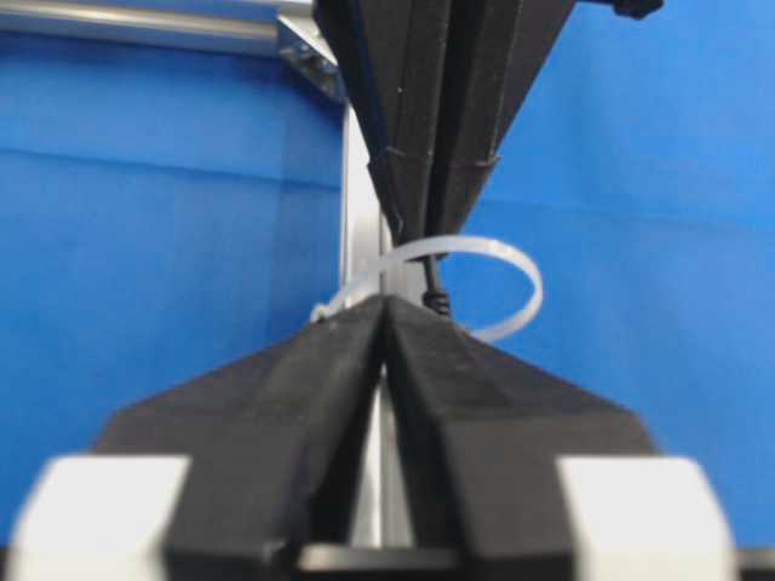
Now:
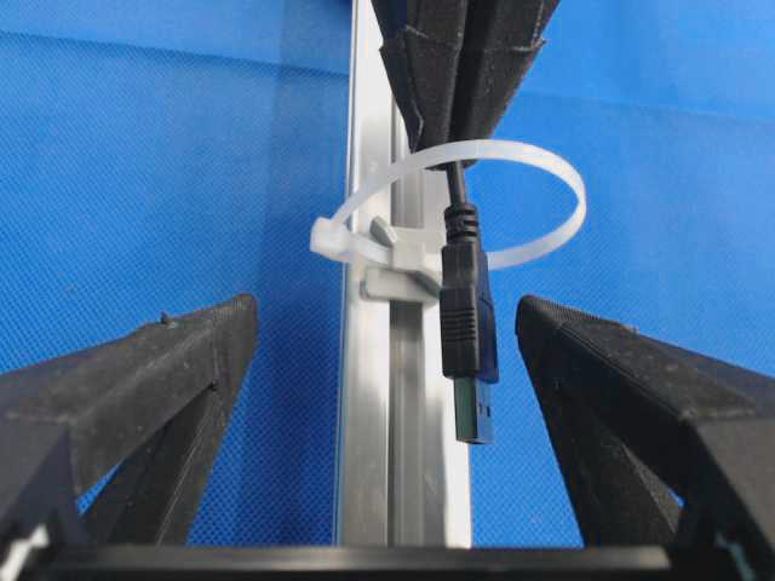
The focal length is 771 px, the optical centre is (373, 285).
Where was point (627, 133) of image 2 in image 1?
[584, 234]
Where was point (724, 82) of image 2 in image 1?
[667, 190]
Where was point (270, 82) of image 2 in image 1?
[273, 195]
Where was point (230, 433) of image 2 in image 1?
hidden
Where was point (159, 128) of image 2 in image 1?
[177, 234]
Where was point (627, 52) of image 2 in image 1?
[582, 166]
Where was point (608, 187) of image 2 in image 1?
[568, 280]
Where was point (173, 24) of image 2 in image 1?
[190, 146]
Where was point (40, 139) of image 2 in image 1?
[74, 244]
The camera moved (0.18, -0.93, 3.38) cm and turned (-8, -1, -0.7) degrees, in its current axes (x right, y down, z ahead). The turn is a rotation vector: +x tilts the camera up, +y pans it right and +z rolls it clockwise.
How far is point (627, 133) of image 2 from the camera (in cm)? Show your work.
Match in image 1: (584, 234)
Lens distortion: small
With the camera's turn undone = (584, 234) rotated by (8, 1, 0.7) degrees = (604, 126)
Disparity in x = 604 - 627 = -23 px
Pixels from centre = 604 - 373 = 231 px
Depth = (focal length * move right - pixels from centre * move ahead) / disparity = (771 * 0.18 - 231 * 3.38) / (-23) = (138.78 - 780.78) / (-23) = -642 / (-23) = 27.9 cm
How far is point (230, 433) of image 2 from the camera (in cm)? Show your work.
Match in image 1: hidden, so can't triangulate
Depth by eye ~ 20.3 cm
